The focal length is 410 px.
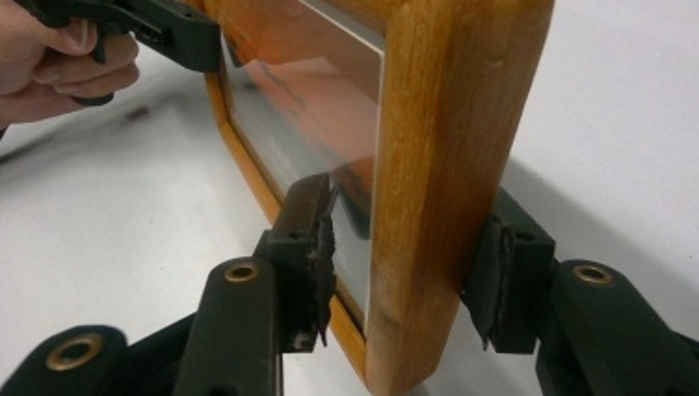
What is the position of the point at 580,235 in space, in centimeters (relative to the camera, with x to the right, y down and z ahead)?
(8.6, 1.4, 14.8)

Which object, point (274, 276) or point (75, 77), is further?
point (75, 77)

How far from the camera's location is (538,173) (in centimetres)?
16.9

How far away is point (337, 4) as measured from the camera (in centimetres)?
6.9

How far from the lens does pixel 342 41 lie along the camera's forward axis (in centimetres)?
7.3

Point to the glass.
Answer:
(313, 106)

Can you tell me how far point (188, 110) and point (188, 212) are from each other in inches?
3.69

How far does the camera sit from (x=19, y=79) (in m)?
0.224

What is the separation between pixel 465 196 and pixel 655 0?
231 mm

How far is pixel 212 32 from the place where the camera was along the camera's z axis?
0.528 feet

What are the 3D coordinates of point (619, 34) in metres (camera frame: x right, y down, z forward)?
(0.140, -0.085, 0.205)

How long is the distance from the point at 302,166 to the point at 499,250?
0.220 ft

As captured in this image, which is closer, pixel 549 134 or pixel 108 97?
pixel 549 134

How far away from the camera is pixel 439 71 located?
0.170 feet

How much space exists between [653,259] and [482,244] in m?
0.097

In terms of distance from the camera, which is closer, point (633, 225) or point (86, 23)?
point (633, 225)

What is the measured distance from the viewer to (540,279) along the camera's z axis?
72mm

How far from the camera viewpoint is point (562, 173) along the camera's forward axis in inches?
6.51
